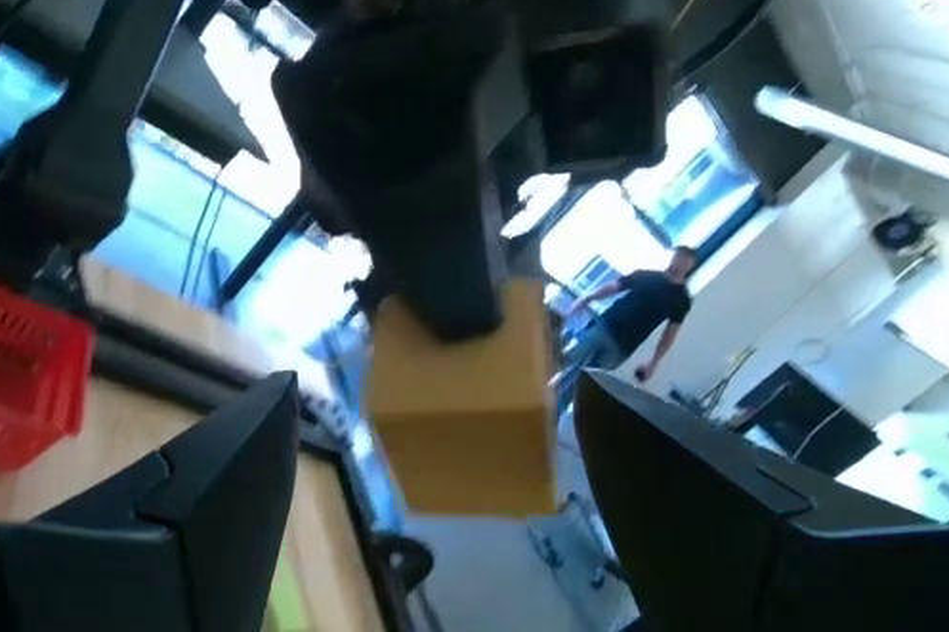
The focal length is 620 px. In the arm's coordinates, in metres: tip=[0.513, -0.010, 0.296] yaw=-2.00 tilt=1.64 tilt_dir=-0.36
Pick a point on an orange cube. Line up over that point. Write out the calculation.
Orange cube: at (468, 413)
Where the gripper would land: (448, 396)
Offset right in the image ~ 0.001 m
Offset up in the image ~ -0.011 m
Image right, in the arm's axes = (cos(yaw), sin(yaw)) = (cos(-2.00), sin(-2.00)) = (-0.416, -0.909)
Image up, in the arm's axes = (-sin(yaw), cos(yaw)) = (0.909, -0.416)
Move = offset right * image right + offset up * image up = 0.001 * (-0.416, -0.909) + (-0.011) * (0.909, -0.416) = (-0.010, 0.004) m
New position = tip + move = (0.513, -0.010) + (-0.010, 0.004) = (0.503, -0.006) m
Length of the move = sqrt((-0.010)**2 + 0.004**2) = 0.011 m
Already lined up (within 0.02 m)? 0.011 < 0.02, so yes
